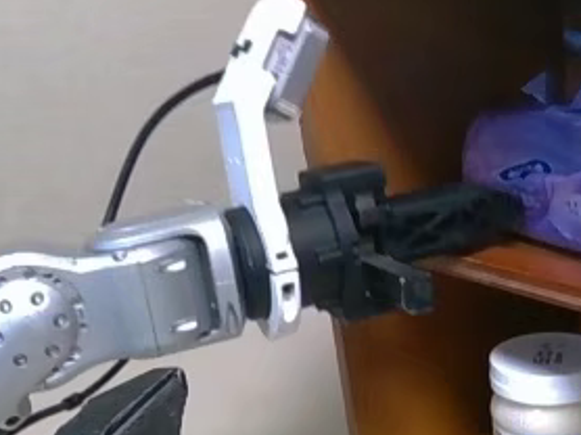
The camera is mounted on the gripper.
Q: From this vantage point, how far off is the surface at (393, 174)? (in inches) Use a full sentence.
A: The surface at (393, 174) sits 16.6 inches from the camera.
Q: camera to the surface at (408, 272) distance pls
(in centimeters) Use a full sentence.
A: The surface at (408, 272) is at a depth of 31.2 centimeters.
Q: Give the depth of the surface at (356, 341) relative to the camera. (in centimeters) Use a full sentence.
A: In this image, the depth of the surface at (356, 341) is roughly 40.6 centimeters.
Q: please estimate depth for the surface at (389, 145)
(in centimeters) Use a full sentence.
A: The estimated depth of the surface at (389, 145) from the camera is 41.9 centimeters.
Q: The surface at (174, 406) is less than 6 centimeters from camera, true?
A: nope
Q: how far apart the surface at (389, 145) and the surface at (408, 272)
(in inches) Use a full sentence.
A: The segment joining the surface at (389, 145) and the surface at (408, 272) has a length of 4.8 inches.
